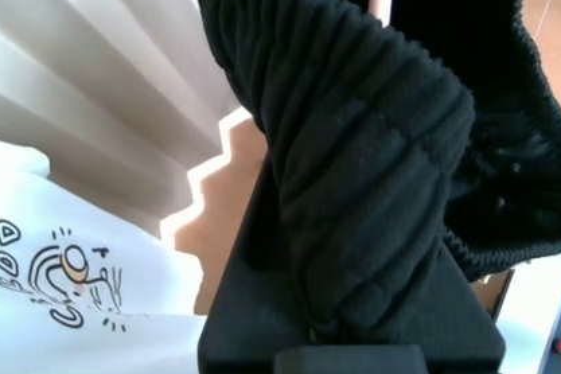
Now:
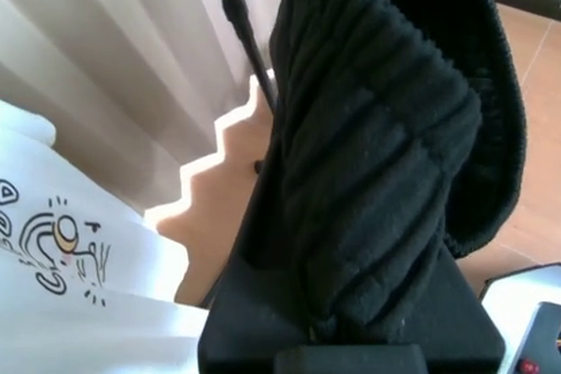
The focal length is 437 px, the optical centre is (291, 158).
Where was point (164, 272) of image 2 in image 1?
[181, 286]
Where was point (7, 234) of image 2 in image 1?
[14, 274]
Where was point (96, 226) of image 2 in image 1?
[104, 251]
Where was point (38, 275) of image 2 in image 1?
[52, 311]
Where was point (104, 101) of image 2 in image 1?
[104, 118]
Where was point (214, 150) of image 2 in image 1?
[220, 151]
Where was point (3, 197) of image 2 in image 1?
[4, 237]
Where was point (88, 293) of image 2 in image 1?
[106, 321]
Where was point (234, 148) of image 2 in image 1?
[240, 147]
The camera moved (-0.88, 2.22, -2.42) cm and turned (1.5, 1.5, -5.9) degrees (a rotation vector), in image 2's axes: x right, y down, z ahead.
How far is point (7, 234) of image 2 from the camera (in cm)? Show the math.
Same point in image 1: (14, 274)
Lens distortion: small
Corrected for the turn = (14, 274) rotated by (-1.5, -1.5, 5.9) degrees = (-16, 258)
Parallax in y = 258 − 234 = 24 px
Pixels from centre = 258 − 158 = 100 px
Depth = (focal length × move down − pixels from centre × move ahead) ÷ parallax = (437 × 2.22 − 100 × (-2.42)) ÷ 24 = (970.14 − (-242)) ÷ 24 = 1212.14 ÷ 24 = 50.5 cm
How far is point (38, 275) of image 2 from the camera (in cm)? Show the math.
Same point in image 1: (52, 311)
Lens distortion: small
Corrected for the turn = (52, 311) rotated by (-1.5, -1.5, 5.9) degrees = (19, 300)
Parallax in y = 300 − 275 = 25 px
Pixels from centre = 300 − 158 = 142 px
Depth = (focal length × move down − pixels from centre × move ahead) ÷ parallax = (437 × 2.22 − 142 × (-2.42)) ÷ 25 = (970.14 − (-343.64)) ÷ 25 = 1313.78 ÷ 25 = 52.6 cm
